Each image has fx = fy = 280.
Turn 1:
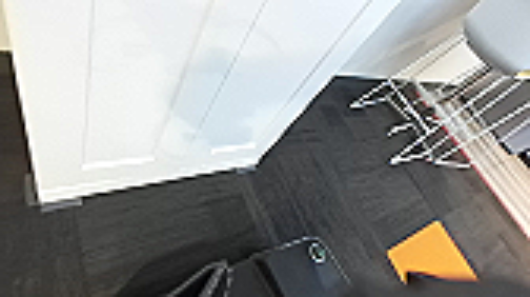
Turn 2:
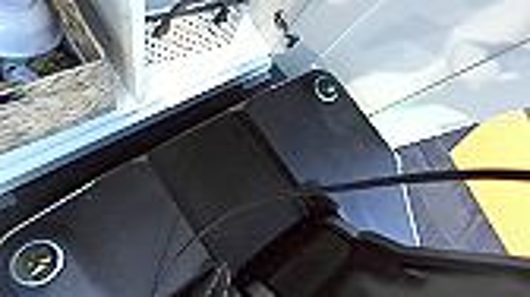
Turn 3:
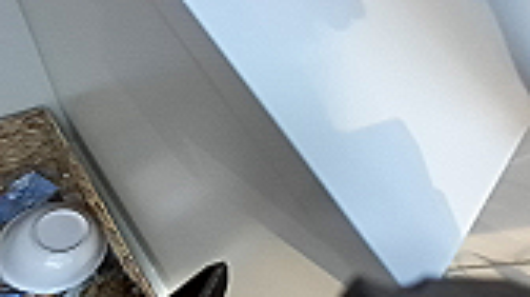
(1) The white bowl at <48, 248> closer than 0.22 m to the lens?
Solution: No
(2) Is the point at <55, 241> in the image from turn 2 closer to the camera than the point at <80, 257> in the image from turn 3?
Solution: Yes
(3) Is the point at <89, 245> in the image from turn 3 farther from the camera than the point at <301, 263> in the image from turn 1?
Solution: No
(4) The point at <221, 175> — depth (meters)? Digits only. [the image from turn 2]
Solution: 0.50
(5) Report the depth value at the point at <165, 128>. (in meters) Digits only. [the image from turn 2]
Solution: 0.72
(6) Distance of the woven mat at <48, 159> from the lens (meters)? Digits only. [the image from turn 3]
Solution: 0.53
